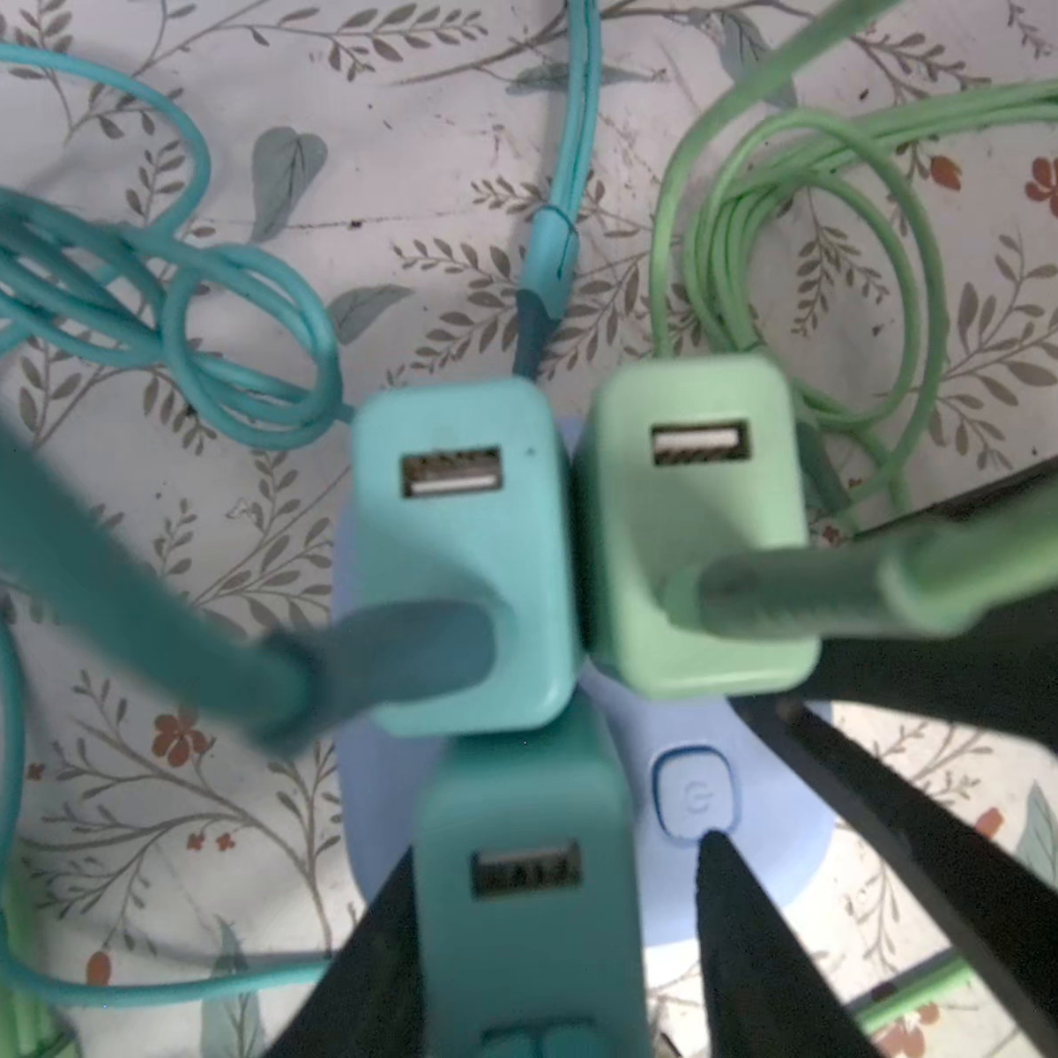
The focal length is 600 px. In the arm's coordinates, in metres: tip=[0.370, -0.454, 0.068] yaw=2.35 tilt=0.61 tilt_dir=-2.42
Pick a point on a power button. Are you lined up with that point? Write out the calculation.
Power button: pixel (691, 805)
Spot straight below the gripper: (561, 871)
Error right in the image ≈ 0.025 m
Error up in the image ≈ 0.005 m
Image right, in the arm's axes = (cos(yaw), sin(yaw)) = (cos(2.35), sin(2.35)) = (-0.703, 0.711)
Image up, in the arm's axes = (-sin(yaw), cos(yaw)) = (-0.711, -0.703)
Move = error right · image right + error up · image up = 0.025 · (-0.703, 0.711) + 0.005 · (-0.711, -0.703) = (-0.021, 0.014) m
New position = tip + move = (0.370, -0.454) + (-0.021, 0.014) = (0.349, -0.440) m
Length of the move = √((-0.021)² + 0.014²) = 0.025 m
Lined up (within 0.02 m)? 0.025 ≥ 0.02, so no
